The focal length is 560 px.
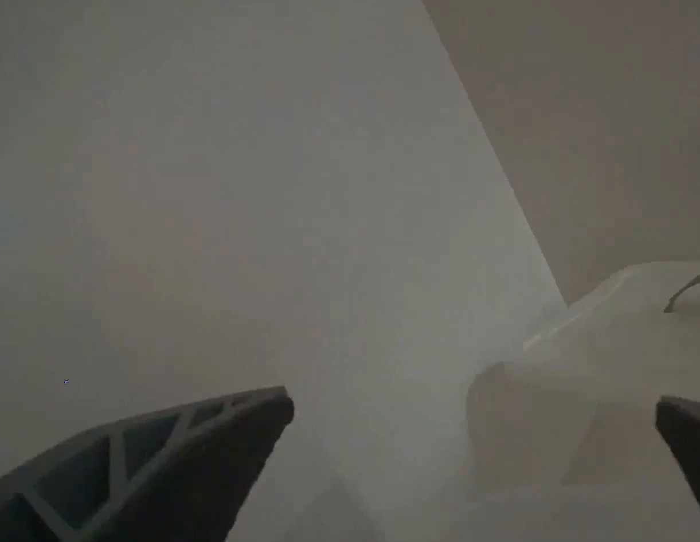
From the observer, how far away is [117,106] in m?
0.45

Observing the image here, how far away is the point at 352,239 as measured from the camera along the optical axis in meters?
0.58

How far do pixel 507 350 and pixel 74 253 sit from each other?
0.51 meters

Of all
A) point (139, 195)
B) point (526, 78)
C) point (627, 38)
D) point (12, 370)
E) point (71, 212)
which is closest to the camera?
point (12, 370)

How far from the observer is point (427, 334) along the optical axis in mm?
618

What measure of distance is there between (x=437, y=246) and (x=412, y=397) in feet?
0.60

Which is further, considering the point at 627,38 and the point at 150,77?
the point at 627,38

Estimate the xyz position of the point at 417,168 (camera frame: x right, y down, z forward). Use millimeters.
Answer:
(76, -124, 668)

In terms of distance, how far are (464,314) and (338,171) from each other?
0.762 ft

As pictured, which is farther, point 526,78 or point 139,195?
point 526,78

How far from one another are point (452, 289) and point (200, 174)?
32.1 cm

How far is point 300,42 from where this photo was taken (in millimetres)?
588

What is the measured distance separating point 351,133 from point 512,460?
0.43 meters

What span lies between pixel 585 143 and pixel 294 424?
0.51m

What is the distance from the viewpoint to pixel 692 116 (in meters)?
0.59

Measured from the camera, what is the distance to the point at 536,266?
2.613 ft

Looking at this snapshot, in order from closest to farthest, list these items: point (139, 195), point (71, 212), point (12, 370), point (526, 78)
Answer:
point (12, 370) < point (71, 212) < point (139, 195) < point (526, 78)

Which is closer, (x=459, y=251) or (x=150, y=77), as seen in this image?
(x=150, y=77)

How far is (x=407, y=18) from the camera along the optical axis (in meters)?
0.72

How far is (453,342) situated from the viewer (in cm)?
64.2

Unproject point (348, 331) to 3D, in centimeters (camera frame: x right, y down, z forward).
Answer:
(-0.3, 5.9, 55.1)

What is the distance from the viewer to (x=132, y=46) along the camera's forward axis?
1.524 ft

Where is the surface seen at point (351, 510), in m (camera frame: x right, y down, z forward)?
(-0.002, 0.216, 0.507)
